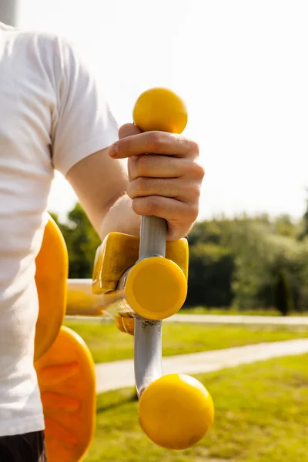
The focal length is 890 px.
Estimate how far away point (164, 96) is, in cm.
114.9
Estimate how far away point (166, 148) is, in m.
1.17
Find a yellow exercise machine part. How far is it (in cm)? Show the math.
Pixel: (50, 288)
Endpoints: (39, 357), (53, 220)
Apparent size = √((53 − 39)² + (357 − 220)²) = 138 px
Real size ≈ 26.0 cm
Depth = focal length × real size / apparent size = 890 × 26.0 / 138 = 167.7 cm
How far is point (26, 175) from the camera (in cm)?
144.2
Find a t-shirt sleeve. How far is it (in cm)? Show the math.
Pixel: (78, 112)
Endpoints: (68, 43), (81, 159)
Apparent size = √((81 − 68)² + (159 − 43)²) = 117 px
Real size ≈ 20.0 cm
Depth = focal length × real size / apparent size = 890 × 20.0 / 117 = 152.1 cm
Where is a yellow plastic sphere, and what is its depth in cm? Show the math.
Pixel: (175, 411)
Endpoints: (143, 430), (208, 393)
Apparent size = √((208 − 143)² + (430 − 393)²) = 75 px
Real size ≈ 8.6 cm
Depth = focal length × real size / apparent size = 890 × 8.6 / 75 = 102.1 cm
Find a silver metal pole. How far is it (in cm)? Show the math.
Pixel: (148, 326)
Endpoints: (138, 396), (154, 216)
Apparent size = √((154 − 138)² + (396 − 216)²) = 181 px
Real size ≈ 23.2 cm
Depth = focal length × real size / apparent size = 890 × 23.2 / 181 = 114.1 cm
